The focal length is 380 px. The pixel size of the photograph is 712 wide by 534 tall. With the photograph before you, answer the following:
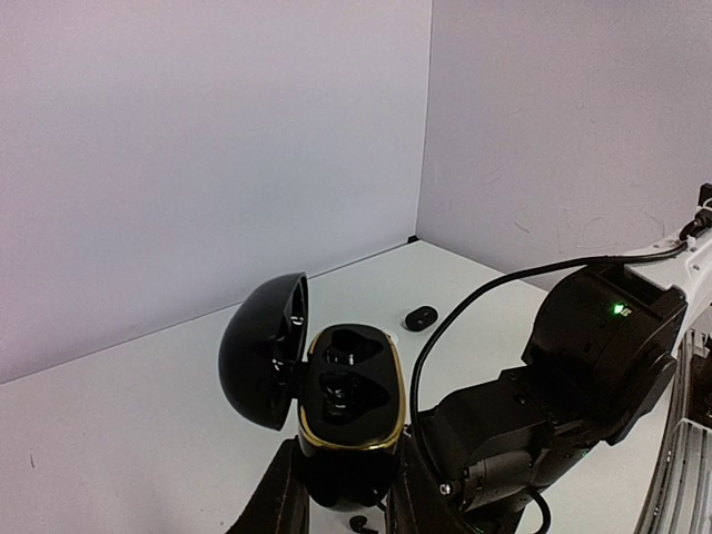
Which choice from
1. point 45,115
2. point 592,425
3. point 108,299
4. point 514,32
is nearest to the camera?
point 592,425

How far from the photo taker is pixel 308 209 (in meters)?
0.763

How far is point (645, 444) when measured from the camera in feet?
1.182

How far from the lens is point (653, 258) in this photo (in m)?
0.179

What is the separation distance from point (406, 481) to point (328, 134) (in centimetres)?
72.9

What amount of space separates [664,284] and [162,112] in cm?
61.3

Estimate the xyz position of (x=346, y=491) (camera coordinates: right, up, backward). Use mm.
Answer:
(0, -50, -72)

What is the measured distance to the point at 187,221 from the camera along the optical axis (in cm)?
59.1

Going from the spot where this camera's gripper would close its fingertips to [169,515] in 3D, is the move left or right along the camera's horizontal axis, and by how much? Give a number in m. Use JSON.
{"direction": "left", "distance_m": 0.179}

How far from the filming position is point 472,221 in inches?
36.14

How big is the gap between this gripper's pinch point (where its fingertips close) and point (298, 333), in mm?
36

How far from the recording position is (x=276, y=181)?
2.259 ft

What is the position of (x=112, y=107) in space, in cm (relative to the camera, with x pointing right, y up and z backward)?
(-33.2, 21.8, -44.0)

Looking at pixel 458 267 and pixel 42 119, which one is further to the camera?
pixel 458 267

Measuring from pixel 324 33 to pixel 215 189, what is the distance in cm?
36.0

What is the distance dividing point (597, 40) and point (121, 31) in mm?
844

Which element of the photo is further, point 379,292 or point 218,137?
point 379,292

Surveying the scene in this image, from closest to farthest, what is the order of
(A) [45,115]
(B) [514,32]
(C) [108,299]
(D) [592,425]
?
(D) [592,425]
(A) [45,115]
(C) [108,299]
(B) [514,32]

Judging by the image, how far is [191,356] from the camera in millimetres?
538

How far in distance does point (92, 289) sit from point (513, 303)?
0.770 m

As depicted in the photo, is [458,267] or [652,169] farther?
[458,267]

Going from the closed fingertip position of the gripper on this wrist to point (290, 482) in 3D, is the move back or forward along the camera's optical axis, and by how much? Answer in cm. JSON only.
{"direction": "back", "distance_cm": 2.5}

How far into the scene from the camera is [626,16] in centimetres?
48.7

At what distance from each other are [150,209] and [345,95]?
43.9 centimetres

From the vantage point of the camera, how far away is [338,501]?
2.84 inches

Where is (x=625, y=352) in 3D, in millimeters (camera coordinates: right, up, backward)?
(133, -43, -142)

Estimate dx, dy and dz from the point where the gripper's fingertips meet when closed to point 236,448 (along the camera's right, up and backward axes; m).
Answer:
(-0.126, -0.166, -0.297)
